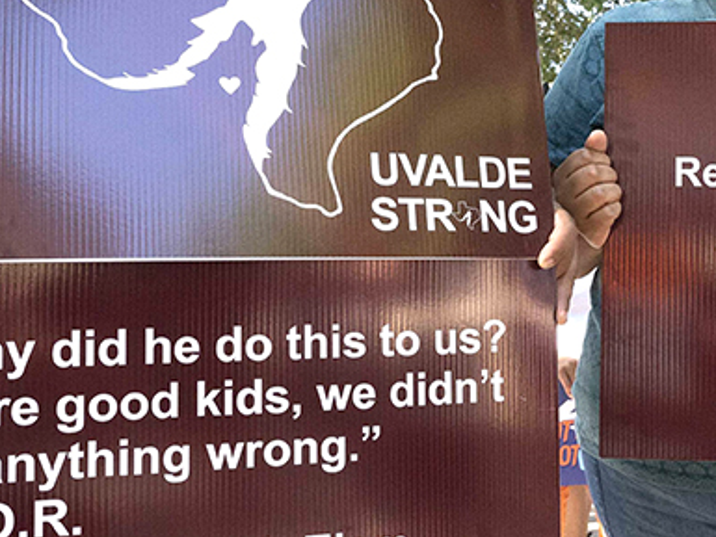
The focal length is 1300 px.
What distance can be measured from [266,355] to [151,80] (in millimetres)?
372

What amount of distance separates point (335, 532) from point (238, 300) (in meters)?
0.32

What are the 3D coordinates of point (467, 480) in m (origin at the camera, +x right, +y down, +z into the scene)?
(0.15, 0.28, 1.73)

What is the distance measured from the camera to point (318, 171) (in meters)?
1.66

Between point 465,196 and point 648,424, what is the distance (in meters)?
0.46

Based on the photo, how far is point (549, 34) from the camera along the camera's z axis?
2239 cm

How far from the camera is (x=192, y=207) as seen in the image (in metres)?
1.62

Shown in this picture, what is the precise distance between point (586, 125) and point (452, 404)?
1.94 feet

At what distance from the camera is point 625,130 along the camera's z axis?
1.90 metres

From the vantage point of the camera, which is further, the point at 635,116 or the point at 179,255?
the point at 635,116

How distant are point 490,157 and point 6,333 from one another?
641 millimetres

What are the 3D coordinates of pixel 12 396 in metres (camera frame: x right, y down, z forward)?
(-0.40, 0.15, 1.61)

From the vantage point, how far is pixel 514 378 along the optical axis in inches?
68.8

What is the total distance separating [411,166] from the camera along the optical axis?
1693 millimetres

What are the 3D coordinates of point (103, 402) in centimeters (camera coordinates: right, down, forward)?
(-30, 16, 164)

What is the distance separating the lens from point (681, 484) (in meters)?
1.94

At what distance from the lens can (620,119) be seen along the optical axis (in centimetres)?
191

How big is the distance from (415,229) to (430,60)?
0.24 metres

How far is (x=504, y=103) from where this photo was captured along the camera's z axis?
68.9 inches
